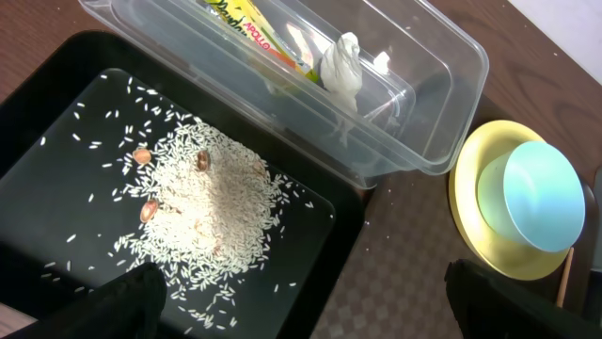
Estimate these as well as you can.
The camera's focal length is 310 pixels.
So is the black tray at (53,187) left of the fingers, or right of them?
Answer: For the black tray, it's left.
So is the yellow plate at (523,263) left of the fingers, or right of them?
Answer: For the yellow plate, it's right.
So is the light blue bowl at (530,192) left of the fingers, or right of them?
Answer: For the light blue bowl, it's right.
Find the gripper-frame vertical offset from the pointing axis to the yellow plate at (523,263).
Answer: The up/down offset of the yellow plate at (523,263) from the tool axis, in gripper coordinates, is 18.1 cm down.
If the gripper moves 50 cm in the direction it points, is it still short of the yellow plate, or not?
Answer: no
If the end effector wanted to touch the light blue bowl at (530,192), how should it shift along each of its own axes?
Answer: It's 27.8 cm to the right, 11.3 cm down and 25.3 cm forward in the gripper's frame.
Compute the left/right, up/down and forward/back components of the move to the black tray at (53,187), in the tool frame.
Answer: The fingertips will meet the black tray at (53,187) after a gripper-frame move of 19.9 cm to the left, 4.4 cm down and 13.8 cm forward.
